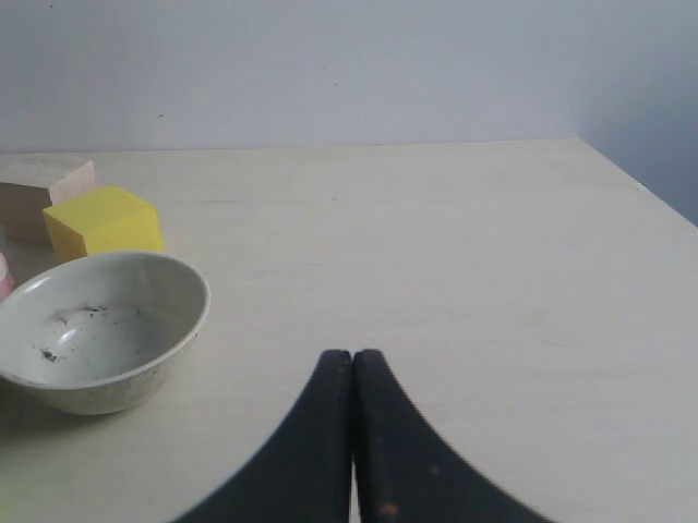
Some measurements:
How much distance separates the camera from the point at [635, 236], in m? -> About 0.511 m.
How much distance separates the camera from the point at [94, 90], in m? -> About 0.645 m.
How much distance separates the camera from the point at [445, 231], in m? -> About 0.515 m.
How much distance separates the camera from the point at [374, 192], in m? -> About 0.585 m.
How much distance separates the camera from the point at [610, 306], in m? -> About 0.422 m.
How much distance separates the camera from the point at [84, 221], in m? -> About 0.418 m.
